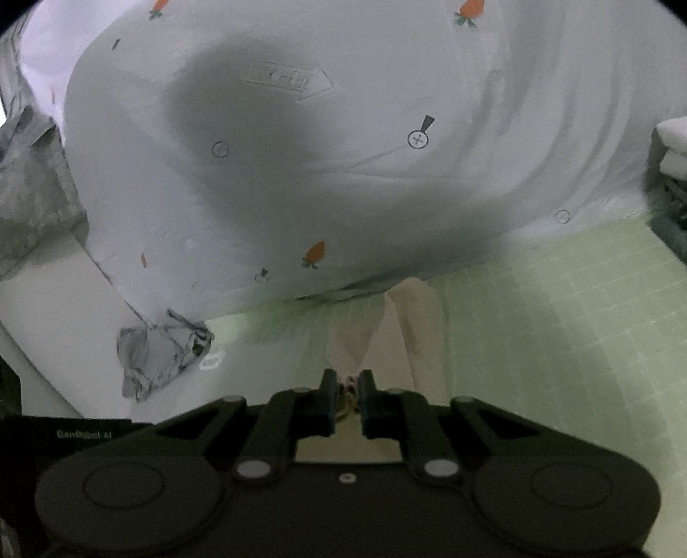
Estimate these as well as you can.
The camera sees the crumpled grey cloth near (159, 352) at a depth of 0.81 m.
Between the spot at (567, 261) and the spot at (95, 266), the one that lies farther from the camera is the spot at (95, 266).
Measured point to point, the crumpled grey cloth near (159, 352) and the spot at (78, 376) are 0.33 m apart.
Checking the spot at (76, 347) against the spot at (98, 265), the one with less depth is the spot at (76, 347).
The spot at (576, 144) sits 0.35 m from the camera.
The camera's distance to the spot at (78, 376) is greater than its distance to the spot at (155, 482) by 0.68 m.
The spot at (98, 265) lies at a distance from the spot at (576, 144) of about 1.33 m.
